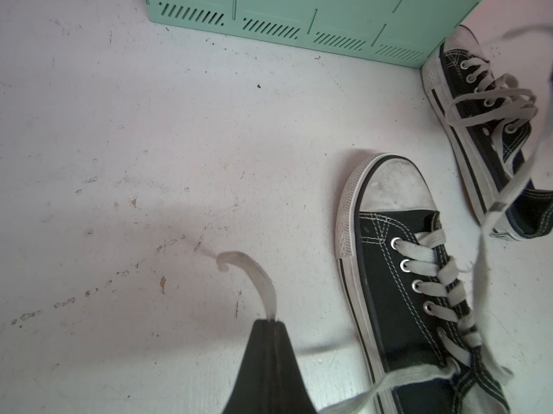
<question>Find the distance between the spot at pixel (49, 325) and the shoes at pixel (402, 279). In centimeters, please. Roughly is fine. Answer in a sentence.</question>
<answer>The real-world distance between the spot at pixel (49, 325) and the shoes at pixel (402, 279) is approximately 24 cm.</answer>
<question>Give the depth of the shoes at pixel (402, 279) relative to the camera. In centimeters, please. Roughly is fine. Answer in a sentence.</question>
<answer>The camera depth at the shoes at pixel (402, 279) is 18 cm.</answer>
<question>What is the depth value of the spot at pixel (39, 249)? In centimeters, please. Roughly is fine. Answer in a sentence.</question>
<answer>Seen from the camera, the spot at pixel (39, 249) lies at a depth of 15 cm.</answer>
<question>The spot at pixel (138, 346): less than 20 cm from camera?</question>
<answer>Yes.</answer>
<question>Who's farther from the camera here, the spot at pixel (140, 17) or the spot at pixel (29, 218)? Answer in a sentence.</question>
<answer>Between the spot at pixel (140, 17) and the spot at pixel (29, 218), the greater distance from the camera belongs to the spot at pixel (140, 17).</answer>
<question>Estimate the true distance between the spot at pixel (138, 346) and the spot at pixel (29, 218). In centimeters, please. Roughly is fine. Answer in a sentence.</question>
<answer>Measured in 3D, the distance from the spot at pixel (138, 346) to the spot at pixel (29, 218) is 11 cm.</answer>
